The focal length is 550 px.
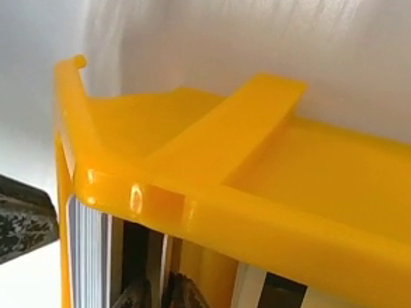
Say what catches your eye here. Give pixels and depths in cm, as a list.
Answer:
- bin (359,211): 10.1 cm

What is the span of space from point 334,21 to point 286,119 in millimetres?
30

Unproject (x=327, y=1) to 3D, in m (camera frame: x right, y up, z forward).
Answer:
(0.030, 0.038, 0.144)

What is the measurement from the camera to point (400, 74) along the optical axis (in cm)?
14.4

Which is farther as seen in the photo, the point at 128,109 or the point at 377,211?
the point at 128,109

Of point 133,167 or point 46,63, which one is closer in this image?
point 133,167

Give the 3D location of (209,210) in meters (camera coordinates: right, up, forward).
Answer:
(0.001, -0.009, 0.088)

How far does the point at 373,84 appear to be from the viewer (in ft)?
0.482

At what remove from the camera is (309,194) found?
0.105 metres

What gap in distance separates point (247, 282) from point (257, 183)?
7.2 centimetres

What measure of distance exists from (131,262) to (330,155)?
0.053m

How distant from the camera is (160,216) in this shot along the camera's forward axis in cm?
9.1

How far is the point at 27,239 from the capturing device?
0.532ft

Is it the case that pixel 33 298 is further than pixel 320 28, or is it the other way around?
pixel 33 298

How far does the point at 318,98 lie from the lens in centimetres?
15.4

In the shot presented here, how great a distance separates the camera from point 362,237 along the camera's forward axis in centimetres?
8.6

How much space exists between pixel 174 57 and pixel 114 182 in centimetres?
8.0

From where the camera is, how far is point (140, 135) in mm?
116
